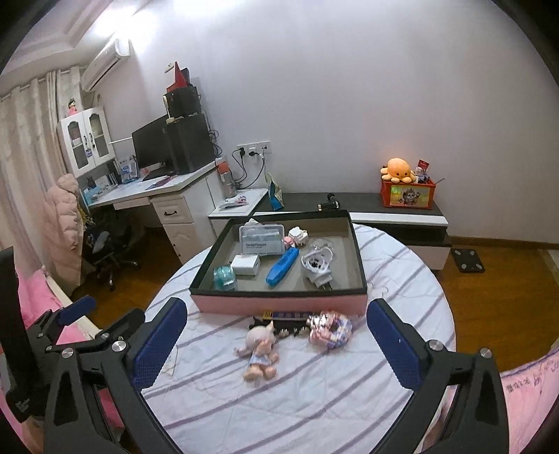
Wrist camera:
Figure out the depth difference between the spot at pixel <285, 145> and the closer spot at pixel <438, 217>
368 millimeters
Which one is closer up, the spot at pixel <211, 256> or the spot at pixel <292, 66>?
the spot at pixel <211, 256>
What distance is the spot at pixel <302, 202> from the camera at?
1340 millimeters
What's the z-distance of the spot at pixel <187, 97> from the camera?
1088 millimeters
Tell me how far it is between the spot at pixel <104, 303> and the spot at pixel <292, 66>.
2329 millimeters
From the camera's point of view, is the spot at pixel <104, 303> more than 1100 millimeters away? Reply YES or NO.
YES
